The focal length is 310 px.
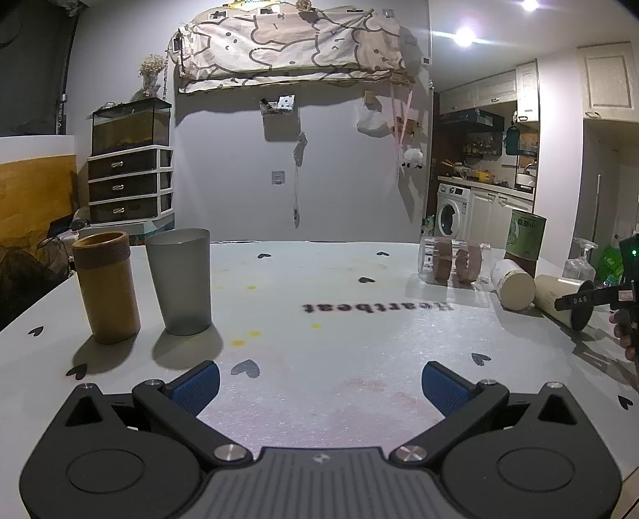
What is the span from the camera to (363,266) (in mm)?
585

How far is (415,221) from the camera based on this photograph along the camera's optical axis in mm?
1369

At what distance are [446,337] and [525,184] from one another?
219.3 centimetres

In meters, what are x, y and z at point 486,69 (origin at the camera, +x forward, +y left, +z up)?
(1.983, -1.415, 1.688)

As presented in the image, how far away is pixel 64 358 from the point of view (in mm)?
248

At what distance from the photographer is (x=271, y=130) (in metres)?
1.196

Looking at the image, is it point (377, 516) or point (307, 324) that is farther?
point (307, 324)

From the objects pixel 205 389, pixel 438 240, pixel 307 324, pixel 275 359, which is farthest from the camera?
pixel 438 240

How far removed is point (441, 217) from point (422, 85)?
7.076 feet

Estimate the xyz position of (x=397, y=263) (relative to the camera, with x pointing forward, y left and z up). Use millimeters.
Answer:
(607, -157, -7)

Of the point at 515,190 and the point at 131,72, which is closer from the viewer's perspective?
the point at 131,72

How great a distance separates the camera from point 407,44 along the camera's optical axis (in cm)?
110.2

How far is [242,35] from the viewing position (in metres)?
1.021

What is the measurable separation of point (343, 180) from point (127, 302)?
110.6 cm

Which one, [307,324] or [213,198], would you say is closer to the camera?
[307,324]

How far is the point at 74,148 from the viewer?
1.065 meters

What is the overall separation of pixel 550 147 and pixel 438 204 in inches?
66.84

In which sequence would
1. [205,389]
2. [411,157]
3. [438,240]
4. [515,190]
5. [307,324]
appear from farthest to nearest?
[515,190] → [411,157] → [438,240] → [307,324] → [205,389]

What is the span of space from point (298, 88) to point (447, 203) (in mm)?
2325

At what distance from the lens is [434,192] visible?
3324 mm

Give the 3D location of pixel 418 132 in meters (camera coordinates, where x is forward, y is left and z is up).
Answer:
(1.233, -0.432, 0.572)

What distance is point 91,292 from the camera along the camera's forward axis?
27.0cm

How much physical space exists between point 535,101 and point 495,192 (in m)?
0.883
